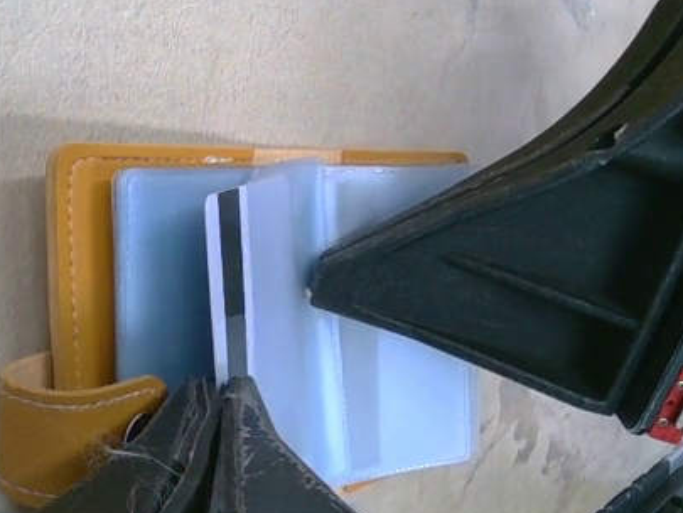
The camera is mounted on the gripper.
What's the distance from my viewpoint to pixel (258, 405)? Tell me briefly. -> The distance from the camera to pixel (258, 405) is 12.2 cm.
What's the range from the camera to pixel (282, 132)? Tell me briefly. -> From the lens, pixel (282, 132) is about 19.5 cm away.
Is the distance from the camera to pixel (597, 22) greater than the distance to pixel (161, 286)? Return a boolean. -> true
how much farther is pixel (439, 507) compared to pixel (162, 287)
Tell me briefly. -> Measured from the camera, pixel (439, 507) sits behind pixel (162, 287) by 12.5 cm.
How much distance lies between pixel (262, 279) and pixel (258, 405), point to point? Tell me briefly. -> The straight-line distance between pixel (262, 279) and pixel (258, 405) is 4.2 cm.
What is the Euclidean distance between pixel (439, 507) and pixel (161, 286)? Tell me briefly. -> The Euclidean distance from pixel (439, 507) to pixel (161, 286) measures 16.7 cm.
